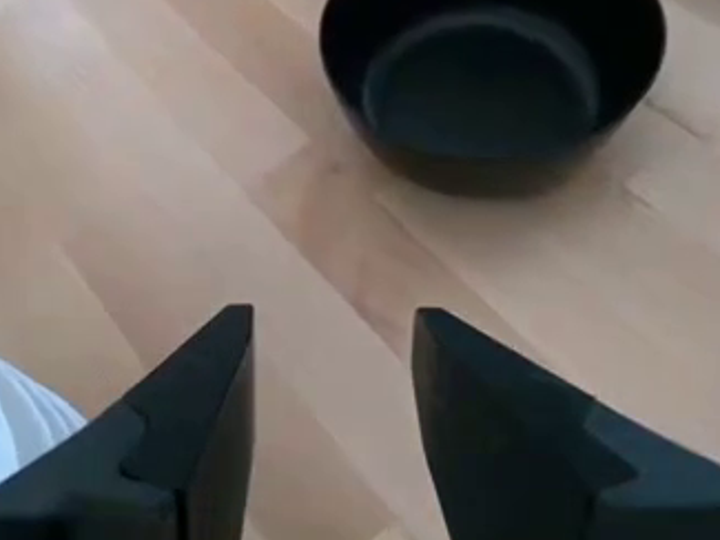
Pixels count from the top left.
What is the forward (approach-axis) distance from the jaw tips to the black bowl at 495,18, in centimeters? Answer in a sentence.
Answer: Looking down the gripper's axis, the fingertips are behind the black bowl at 495,18 by 33.0 centimetres.
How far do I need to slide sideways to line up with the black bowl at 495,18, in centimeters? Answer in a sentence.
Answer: The arm's lateral step to align the jaws with the black bowl at 495,18 is 11.1 centimetres to the right.
